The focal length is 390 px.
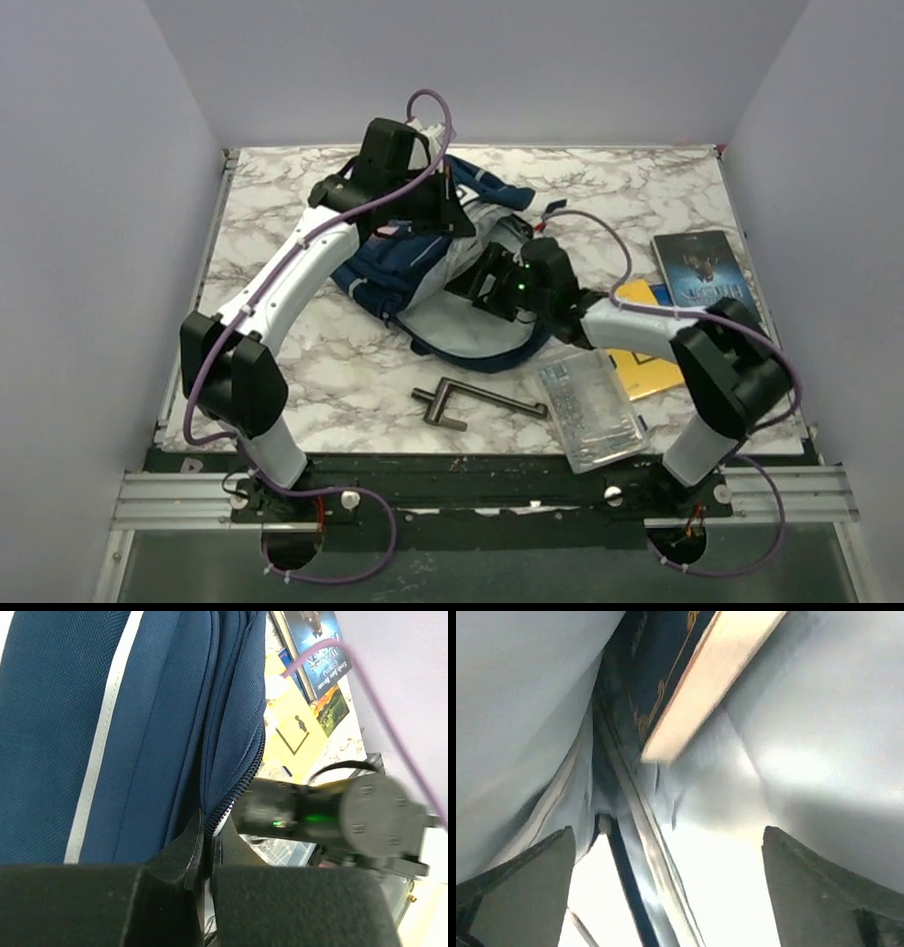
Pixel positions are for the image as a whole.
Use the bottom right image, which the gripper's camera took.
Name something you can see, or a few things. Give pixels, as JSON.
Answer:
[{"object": "blue book", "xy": [695, 640]}]

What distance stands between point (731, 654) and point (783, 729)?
0.129 feet

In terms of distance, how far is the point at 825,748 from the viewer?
0.141 m

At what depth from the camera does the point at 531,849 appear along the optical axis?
0.121 meters

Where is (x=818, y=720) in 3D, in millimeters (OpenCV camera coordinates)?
(51, -21, 142)

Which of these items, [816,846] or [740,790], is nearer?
[816,846]

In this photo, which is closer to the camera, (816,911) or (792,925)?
(816,911)

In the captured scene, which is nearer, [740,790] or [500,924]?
[500,924]

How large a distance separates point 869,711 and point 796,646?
3.9 cm

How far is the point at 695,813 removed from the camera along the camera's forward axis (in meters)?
0.210

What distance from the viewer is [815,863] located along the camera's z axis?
0.102m

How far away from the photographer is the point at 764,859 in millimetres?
144

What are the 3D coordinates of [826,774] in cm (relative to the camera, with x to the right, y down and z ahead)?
(5.4, -0.2, 14.1)

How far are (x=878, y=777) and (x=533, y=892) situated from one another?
0.112 metres

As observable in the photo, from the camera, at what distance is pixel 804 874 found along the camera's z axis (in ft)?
0.320

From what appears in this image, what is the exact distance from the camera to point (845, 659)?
0.427 ft

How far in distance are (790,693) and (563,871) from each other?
0.107 metres

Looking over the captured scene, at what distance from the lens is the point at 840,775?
0.137 metres
